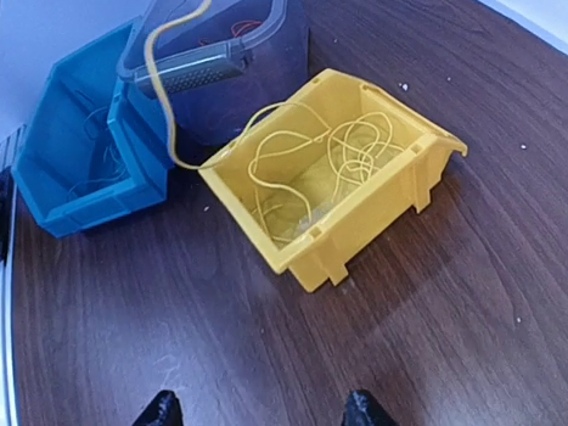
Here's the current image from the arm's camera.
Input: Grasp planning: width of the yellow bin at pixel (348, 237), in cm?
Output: about 12.7 centimetres
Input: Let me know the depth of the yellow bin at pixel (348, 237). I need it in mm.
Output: about 283 millimetres
